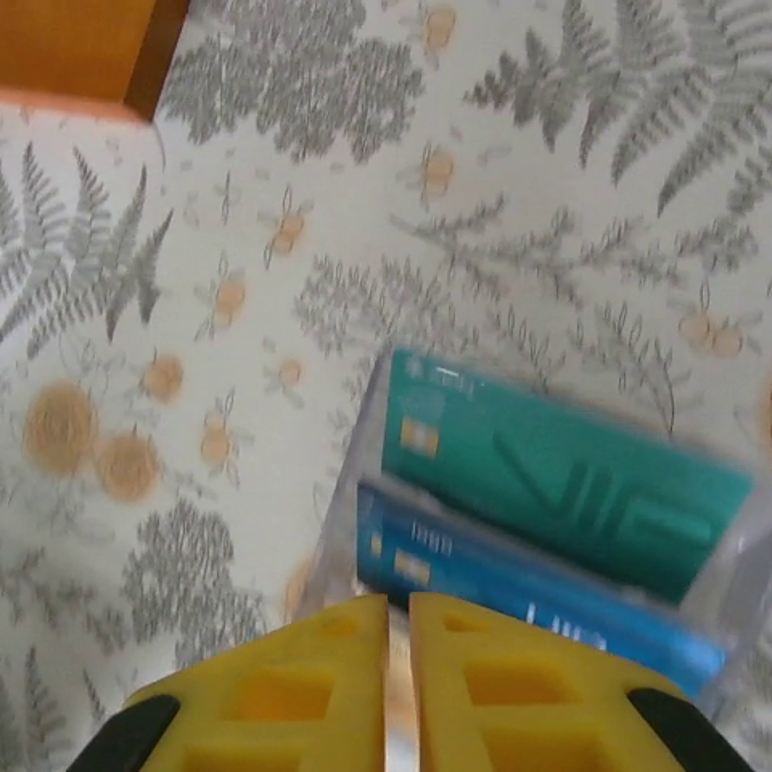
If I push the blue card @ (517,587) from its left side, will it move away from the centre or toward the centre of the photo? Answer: away from the centre
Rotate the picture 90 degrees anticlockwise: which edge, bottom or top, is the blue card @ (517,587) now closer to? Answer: top
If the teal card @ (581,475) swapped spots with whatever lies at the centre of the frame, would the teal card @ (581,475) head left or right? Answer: left
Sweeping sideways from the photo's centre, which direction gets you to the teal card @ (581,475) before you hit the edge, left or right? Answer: right
